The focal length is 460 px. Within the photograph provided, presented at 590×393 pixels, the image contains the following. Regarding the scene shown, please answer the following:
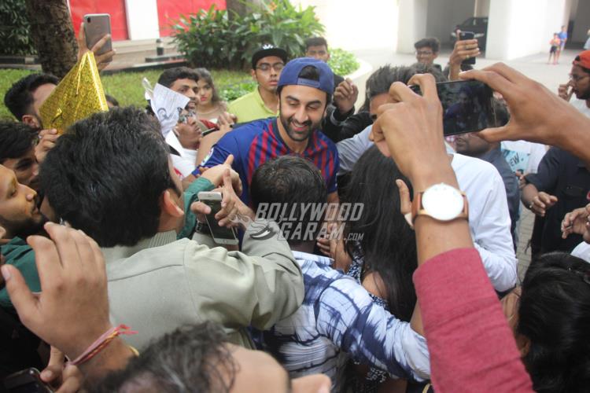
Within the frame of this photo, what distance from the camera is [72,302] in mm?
896

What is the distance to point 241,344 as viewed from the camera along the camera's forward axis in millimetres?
1318

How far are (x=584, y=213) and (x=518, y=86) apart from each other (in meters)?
1.45

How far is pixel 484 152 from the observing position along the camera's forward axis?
3.04 meters

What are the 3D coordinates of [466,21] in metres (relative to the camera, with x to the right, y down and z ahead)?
(8.17, -8.36, 21.78)

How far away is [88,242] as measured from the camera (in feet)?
3.11

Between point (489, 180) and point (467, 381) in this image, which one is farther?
point (489, 180)

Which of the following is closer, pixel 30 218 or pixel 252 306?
pixel 252 306

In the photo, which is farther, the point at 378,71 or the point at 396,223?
the point at 378,71

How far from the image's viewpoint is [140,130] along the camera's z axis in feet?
4.89

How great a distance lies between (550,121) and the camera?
3.70 feet

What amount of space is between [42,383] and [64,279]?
1.04 feet

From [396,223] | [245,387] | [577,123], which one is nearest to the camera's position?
[245,387]

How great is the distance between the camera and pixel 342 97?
360cm

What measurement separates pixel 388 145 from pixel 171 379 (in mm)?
633

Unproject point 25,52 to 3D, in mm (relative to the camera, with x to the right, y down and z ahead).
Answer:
(-6975, -3737, 11805)

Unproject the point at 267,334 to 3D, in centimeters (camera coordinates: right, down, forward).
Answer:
(-9, 47, 155)

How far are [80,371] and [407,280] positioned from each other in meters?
1.08

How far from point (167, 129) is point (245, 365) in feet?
8.25

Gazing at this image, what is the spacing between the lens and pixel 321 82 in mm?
2891

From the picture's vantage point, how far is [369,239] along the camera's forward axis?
1744 mm

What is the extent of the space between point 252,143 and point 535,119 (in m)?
1.88

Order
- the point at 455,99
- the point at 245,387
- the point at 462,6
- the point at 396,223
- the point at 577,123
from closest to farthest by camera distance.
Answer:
the point at 245,387, the point at 577,123, the point at 455,99, the point at 396,223, the point at 462,6
